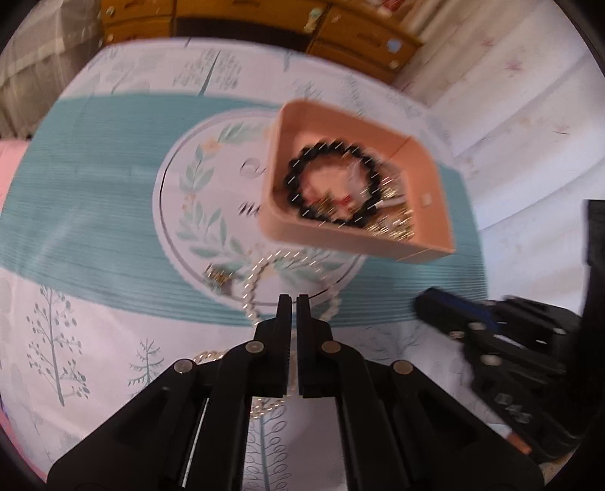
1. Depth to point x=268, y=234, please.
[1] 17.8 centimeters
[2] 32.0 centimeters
[1] 17.8 centimeters
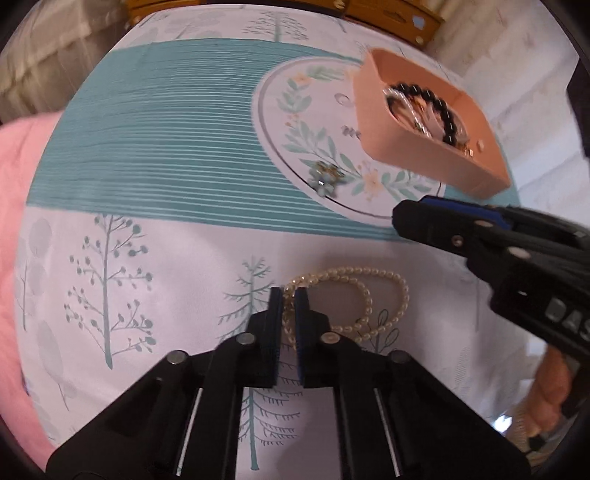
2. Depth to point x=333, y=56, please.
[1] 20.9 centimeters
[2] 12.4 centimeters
[1] 20.9 centimeters
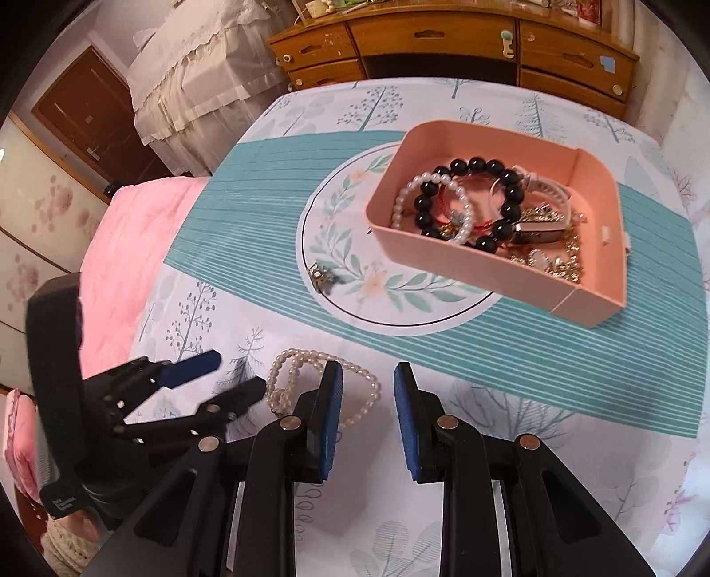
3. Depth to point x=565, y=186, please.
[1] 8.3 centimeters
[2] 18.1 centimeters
[2] 18.1 centimeters
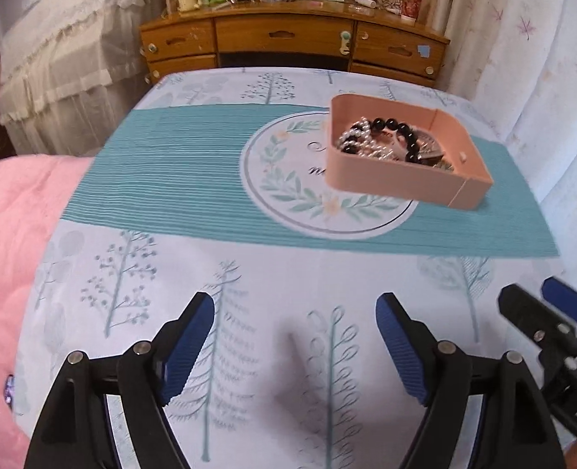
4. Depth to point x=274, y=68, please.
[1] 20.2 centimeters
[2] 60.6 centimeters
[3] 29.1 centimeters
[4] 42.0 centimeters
[4] 42.0 centimeters
